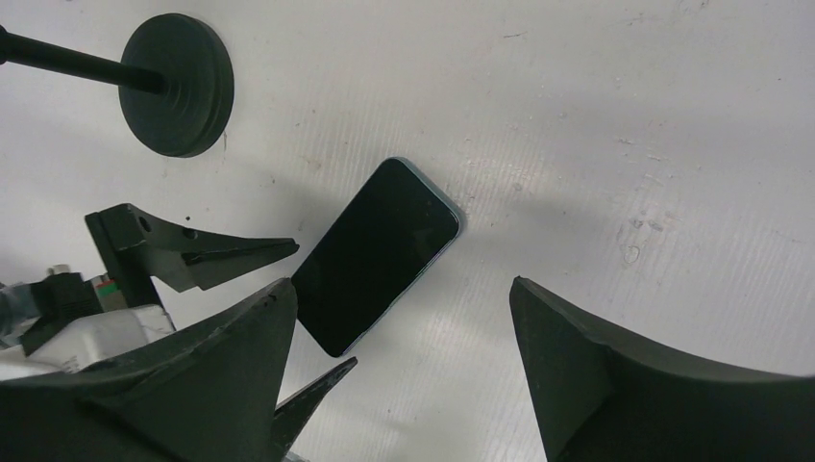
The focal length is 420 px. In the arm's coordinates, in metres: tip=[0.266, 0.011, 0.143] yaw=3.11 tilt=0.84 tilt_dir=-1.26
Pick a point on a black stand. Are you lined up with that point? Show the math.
Black stand: at (174, 79)
Spot straight below the gripper: (478, 242)
Gap right in the image ≈ -0.236 m
Gap up in the image ≈ 0.121 m
Image right, in the arm's axes = (cos(yaw), sin(yaw)) = (cos(3.11), sin(3.11)) = (-1.000, 0.032)
Image up, in the arm's axes = (-sin(yaw), cos(yaw)) = (-0.032, -1.000)
Move = gap right × image right + gap up × image up = -0.236 × (-1.000, 0.032) + 0.121 × (-0.032, -1.000) = (0.232, -0.129) m
Goal = tip + move = (0.266, 0.011) + (0.232, -0.129) = (0.498, -0.118) m
Distance to move = √(0.232² + (-0.129)²) = 0.265 m
Lined up (within 0.02 m)? 0.265 ≥ 0.02, so no
